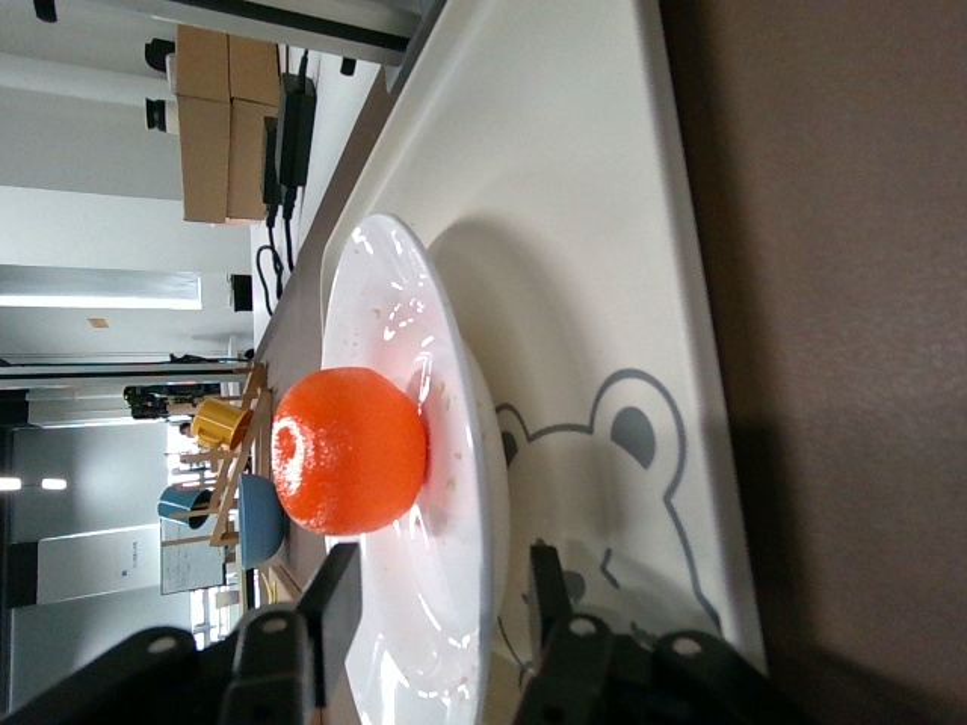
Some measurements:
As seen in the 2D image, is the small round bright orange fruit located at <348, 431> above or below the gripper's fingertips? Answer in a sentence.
In the 2D image, the small round bright orange fruit located at <348, 431> is above the gripper's fingertips.
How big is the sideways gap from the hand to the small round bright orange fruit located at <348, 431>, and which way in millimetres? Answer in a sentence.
For the fingers to line up with the small round bright orange fruit located at <348, 431>, the hand should shift 43 millimeters to the left.
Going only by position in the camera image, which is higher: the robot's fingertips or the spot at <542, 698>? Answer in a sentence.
The robot's fingertips are higher in the camera image.
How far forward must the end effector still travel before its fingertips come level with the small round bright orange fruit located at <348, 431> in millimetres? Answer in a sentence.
The remaining forward travel before the fingers are even with the small round bright orange fruit located at <348, 431> is 69 millimeters.
